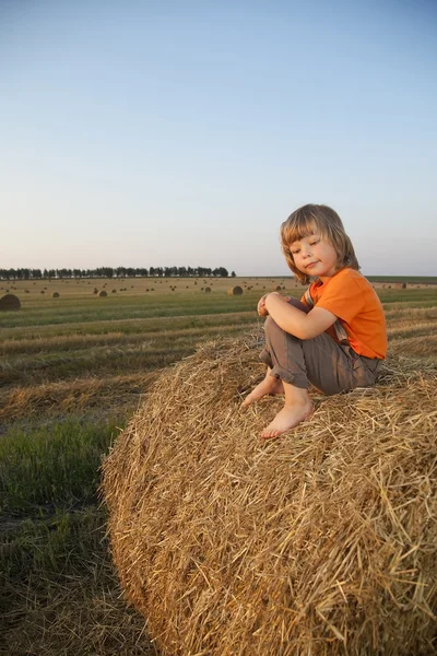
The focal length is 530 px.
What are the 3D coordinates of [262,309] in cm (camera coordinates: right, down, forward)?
(27, -11, 318)

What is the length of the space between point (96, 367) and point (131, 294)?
84.5 feet

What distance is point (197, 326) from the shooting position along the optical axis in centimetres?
1612

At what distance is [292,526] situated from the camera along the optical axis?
218cm

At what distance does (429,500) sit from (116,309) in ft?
68.9

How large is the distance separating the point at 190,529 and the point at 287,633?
33.0 inches

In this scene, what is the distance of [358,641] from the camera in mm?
1879

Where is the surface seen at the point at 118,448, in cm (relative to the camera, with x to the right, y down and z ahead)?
(-77, 93, 407)

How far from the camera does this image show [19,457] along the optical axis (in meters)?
4.73

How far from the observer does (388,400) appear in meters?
2.59

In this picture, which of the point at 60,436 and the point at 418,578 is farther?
the point at 60,436

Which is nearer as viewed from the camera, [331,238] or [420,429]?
[420,429]

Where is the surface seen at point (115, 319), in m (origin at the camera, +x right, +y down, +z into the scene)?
(-3.59, -0.28, 18.41)

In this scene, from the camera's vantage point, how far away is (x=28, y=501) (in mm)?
4363

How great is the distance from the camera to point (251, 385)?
3330mm

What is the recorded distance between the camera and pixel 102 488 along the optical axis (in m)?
4.38

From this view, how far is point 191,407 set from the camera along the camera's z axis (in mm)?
3400

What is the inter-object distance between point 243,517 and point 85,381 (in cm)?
669

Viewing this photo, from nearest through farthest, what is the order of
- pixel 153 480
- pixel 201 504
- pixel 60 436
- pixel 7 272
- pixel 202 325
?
pixel 201 504 → pixel 153 480 → pixel 60 436 → pixel 202 325 → pixel 7 272

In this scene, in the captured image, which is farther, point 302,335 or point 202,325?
point 202,325

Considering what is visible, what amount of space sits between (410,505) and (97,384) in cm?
698

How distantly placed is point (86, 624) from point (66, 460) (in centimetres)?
182

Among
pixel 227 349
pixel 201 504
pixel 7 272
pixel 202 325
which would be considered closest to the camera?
pixel 201 504
